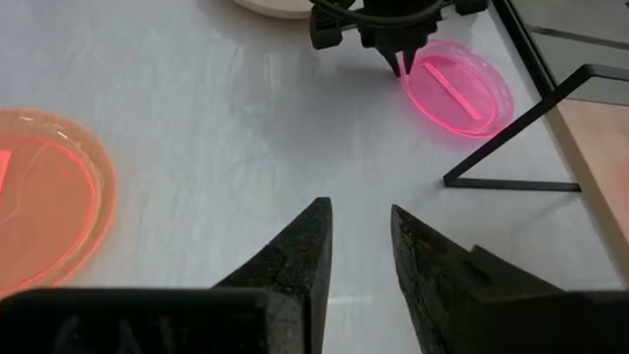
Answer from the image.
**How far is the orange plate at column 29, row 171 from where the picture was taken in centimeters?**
In camera coordinates, the orange plate at column 29, row 171 has a depth of 28.5 cm.

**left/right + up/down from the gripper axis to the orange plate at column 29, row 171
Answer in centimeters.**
The alignment correction needed for the orange plate at column 29, row 171 in the end effector's frame is 23.2 cm left and 6.2 cm down.

